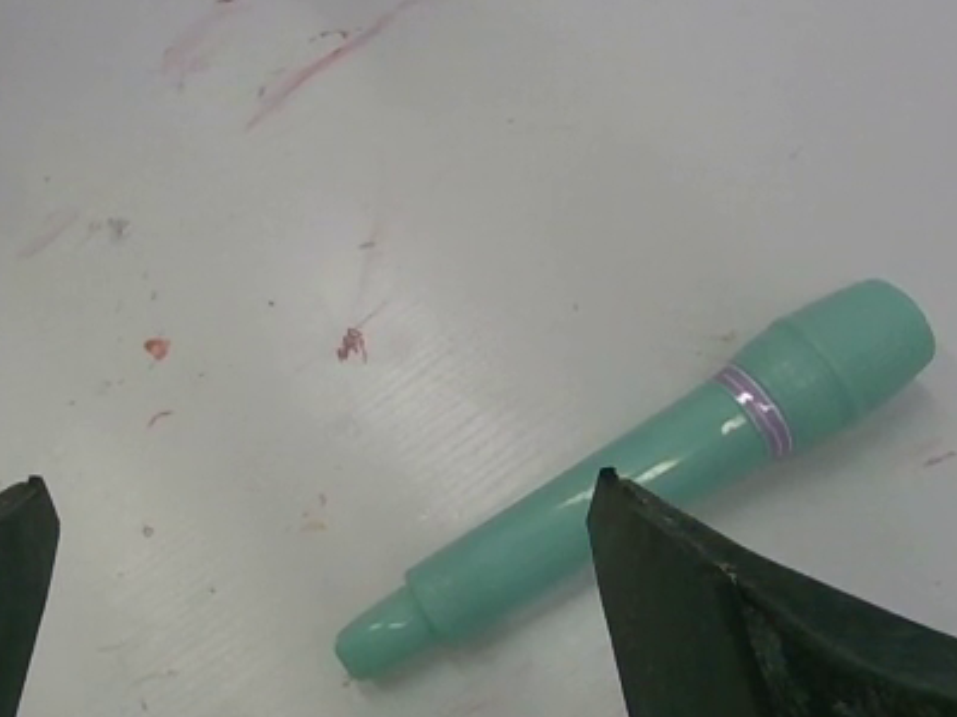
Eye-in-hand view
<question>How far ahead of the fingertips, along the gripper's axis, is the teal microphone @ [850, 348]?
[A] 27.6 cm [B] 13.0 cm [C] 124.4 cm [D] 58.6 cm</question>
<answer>B</answer>
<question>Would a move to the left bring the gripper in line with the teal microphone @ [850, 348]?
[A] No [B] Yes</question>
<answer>A</answer>
